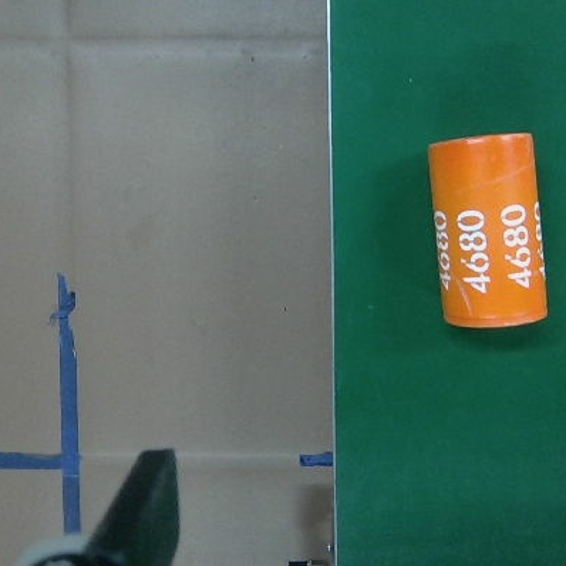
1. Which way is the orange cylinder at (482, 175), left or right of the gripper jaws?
Hmm, right.
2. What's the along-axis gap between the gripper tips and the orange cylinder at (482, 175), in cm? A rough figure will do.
Still 13 cm.
